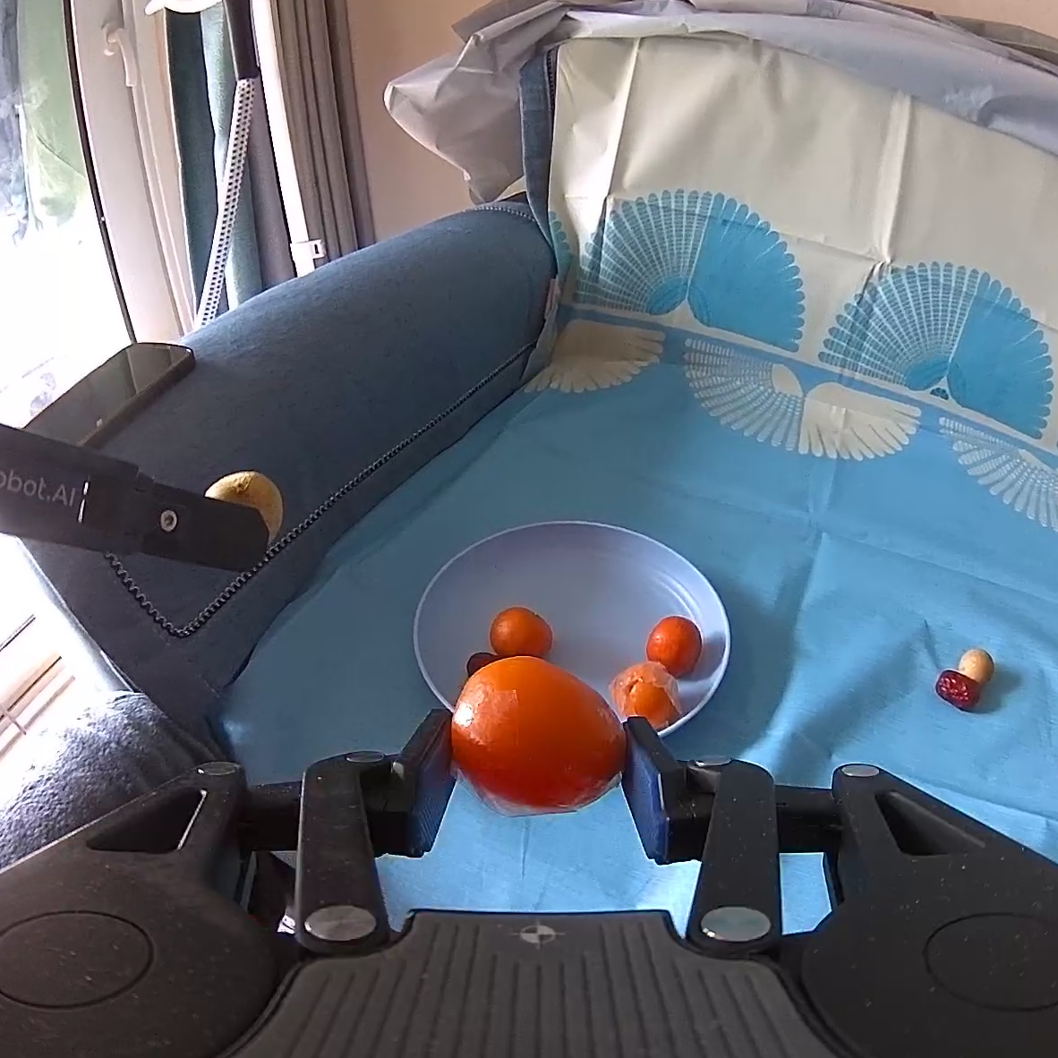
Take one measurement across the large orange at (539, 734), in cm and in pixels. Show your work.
Actual size ≈ 3.5 cm
Endpoints: (450, 734), (624, 734)
Apparent size = 624 − 450 = 174 px
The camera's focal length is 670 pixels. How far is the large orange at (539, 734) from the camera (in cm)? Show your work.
Depth = focal length × actual size ÷ apparent size = 670 × 3.5 ÷ 174 = 13.5 cm
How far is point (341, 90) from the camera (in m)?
0.871
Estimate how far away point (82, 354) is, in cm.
113.1
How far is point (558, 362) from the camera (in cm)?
74.5
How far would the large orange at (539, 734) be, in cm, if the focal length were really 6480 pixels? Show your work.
Depth = focal length × actual size ÷ apparent size = 6480 × 3.5 ÷ 174 = 130.3 cm
